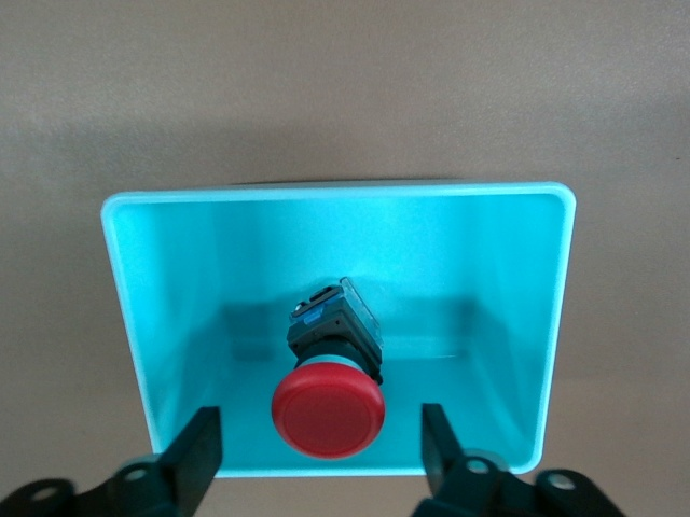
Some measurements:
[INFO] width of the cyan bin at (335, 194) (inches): 6
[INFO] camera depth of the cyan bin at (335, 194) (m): 0.12
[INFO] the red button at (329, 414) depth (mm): 136
